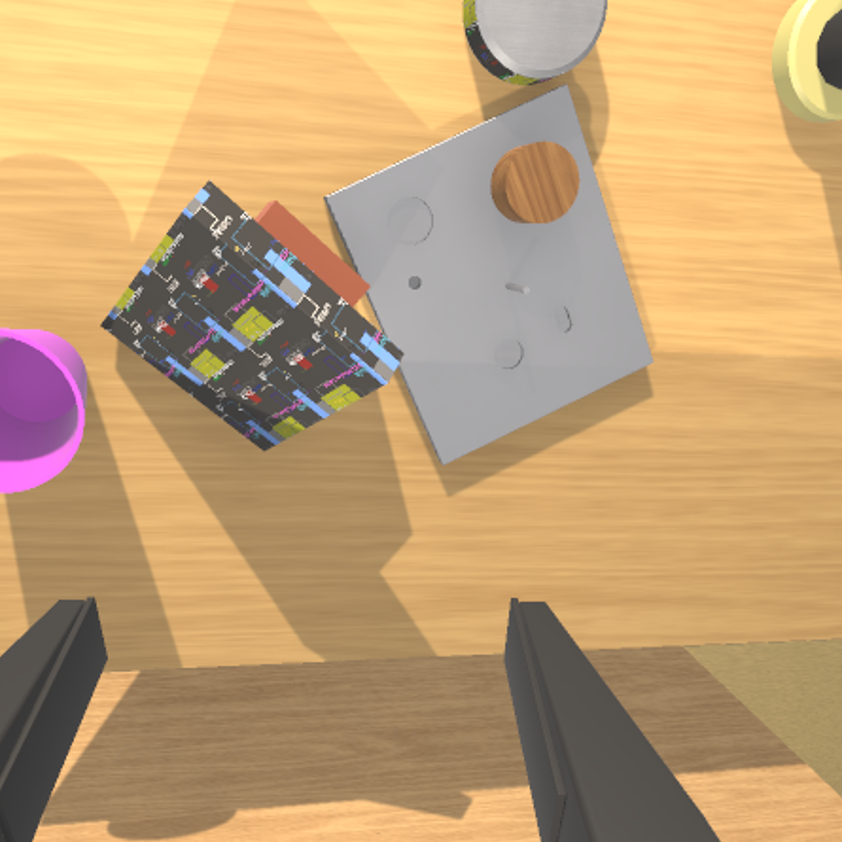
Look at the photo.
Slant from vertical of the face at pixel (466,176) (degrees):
90 degrees
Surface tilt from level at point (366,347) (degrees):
38 degrees
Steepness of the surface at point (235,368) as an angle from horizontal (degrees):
51 degrees
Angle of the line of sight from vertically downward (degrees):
20 degrees
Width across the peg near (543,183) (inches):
1.9 inches
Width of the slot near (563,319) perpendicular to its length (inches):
0.4 inches
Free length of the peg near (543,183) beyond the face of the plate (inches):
1.2 inches
